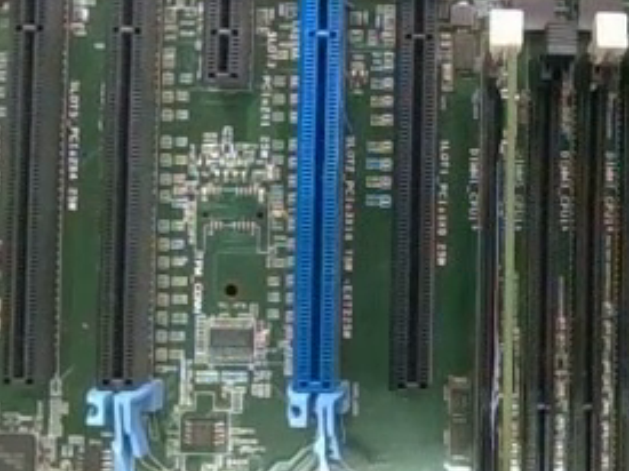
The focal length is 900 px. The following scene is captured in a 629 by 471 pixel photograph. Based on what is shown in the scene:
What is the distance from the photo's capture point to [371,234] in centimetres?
20.0

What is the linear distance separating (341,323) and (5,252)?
7.3cm

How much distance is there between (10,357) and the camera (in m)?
0.20

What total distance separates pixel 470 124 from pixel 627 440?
0.256 ft

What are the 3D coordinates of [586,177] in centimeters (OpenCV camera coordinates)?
(6.0, -1.3, 19.3)

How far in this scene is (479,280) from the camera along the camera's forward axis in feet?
0.65

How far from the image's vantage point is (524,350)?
0.20 m

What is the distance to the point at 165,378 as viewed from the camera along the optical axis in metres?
0.21

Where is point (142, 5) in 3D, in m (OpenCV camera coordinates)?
(-0.037, -0.050, 0.202)

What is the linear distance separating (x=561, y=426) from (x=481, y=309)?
31 mm

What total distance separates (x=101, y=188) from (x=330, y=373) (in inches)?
2.54

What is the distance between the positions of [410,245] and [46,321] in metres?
0.08

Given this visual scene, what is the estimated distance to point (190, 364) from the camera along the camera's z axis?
0.676 ft

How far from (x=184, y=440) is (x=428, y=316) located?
60mm

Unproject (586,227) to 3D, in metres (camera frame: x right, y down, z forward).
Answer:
(0.060, -0.002, 0.193)

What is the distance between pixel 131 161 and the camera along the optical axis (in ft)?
0.67

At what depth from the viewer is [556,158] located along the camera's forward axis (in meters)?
0.19

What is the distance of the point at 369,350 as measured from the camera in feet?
0.66
